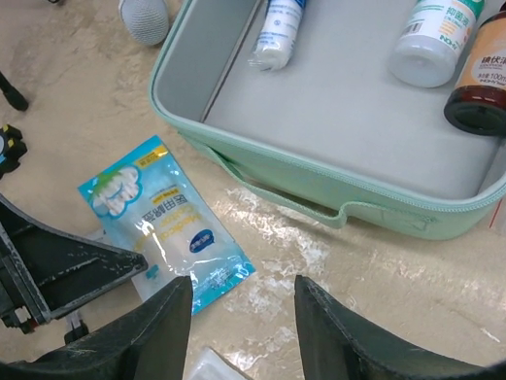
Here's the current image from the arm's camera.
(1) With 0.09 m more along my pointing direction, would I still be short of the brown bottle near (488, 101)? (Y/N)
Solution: Y
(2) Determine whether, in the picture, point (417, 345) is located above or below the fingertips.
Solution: below
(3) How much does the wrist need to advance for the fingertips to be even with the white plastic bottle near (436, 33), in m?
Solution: 0.181 m
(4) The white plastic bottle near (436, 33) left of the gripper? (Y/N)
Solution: N
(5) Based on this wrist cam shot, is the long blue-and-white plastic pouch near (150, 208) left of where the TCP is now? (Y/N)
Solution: Y
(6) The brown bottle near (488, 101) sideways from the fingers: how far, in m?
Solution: 0.149 m right
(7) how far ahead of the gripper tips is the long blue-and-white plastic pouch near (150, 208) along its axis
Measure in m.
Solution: 0.158 m
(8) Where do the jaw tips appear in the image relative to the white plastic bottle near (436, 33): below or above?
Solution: below
